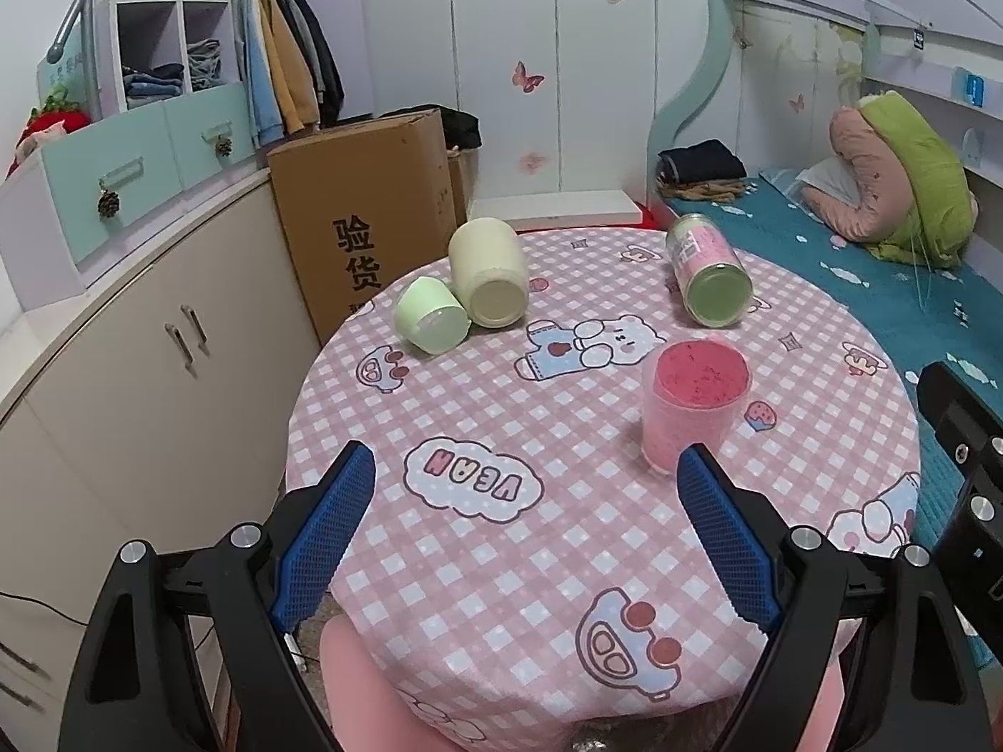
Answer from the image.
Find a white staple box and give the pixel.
No white staple box in this image.
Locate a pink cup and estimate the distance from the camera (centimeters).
[692, 400], 23.8 cm
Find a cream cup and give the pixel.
[489, 273]
